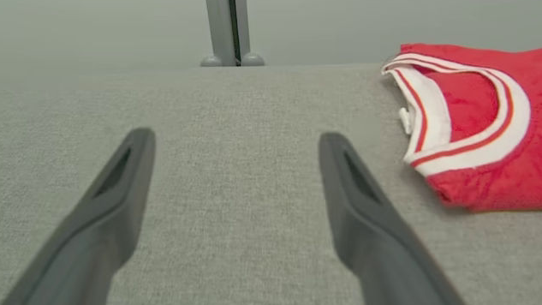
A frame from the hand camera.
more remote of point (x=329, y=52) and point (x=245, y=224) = point (x=329, y=52)
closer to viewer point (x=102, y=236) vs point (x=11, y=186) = point (x=102, y=236)
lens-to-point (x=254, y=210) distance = 0.238m
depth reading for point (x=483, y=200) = 0.229m
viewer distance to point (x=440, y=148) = 0.241m
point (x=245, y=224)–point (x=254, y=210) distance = 0.012m
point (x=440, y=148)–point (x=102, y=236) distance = 0.208m
